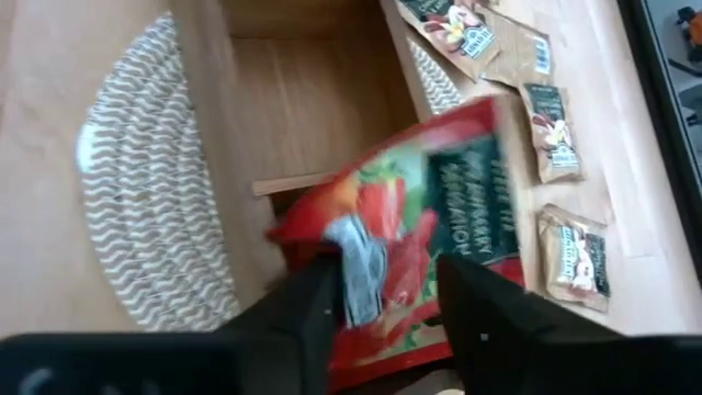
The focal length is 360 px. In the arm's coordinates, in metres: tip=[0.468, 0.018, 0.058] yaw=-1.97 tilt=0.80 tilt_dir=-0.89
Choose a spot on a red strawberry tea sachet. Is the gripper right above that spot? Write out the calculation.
Red strawberry tea sachet: pixel (415, 204)
Where the gripper would land: (387, 259)
Gap right in the picture ≈ -0.001 m
Gap up in the picture ≈ 0.013 m
Picture right, in the arm's axes = (cos(yaw), sin(yaw)) = (cos(-1.97), sin(-1.97)) = (-0.389, -0.921)
Picture up, in the arm's axes = (-sin(yaw), cos(yaw)) = (0.921, -0.389)
Move = gap right × picture right + gap up × picture up = -0.001 × (-0.389, -0.921) + 0.013 × (0.921, -0.389) = (0.012, -0.004) m
Goal = tip + move = (0.468, 0.018) + (0.012, -0.004) = (0.480, 0.014) m
Distance to move = √(0.012² + (-0.004)²) = 0.013 m
Lined up (within 0.02 m)? 0.013 < 0.02, so yes
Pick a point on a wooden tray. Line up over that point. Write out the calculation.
Wooden tray: pixel (303, 80)
Where the gripper would land: (387, 259)
Gap right in the picture ≈ -0.018 m
Gap up in the picture ≈ 0.088 m
Picture right, in the arm's axes = (cos(yaw), sin(yaw)) = (cos(-1.97), sin(-1.97)) = (-0.389, -0.921)
Picture up, in the arm's axes = (-sin(yaw), cos(yaw)) = (0.921, -0.389)
Move = gap right × picture right + gap up × picture up = -0.018 × (-0.389, -0.921) + 0.088 × (0.921, -0.389) = (0.088, -0.018) m
Goal = tip + move = (0.468, 0.018) + (0.088, -0.018) = (0.556, 0.000) m
Distance to move = √(0.088² + (-0.018)²) = 0.090 m
Lined up before the move (within 0.02 m)? 0.090 ≥ 0.02, so no
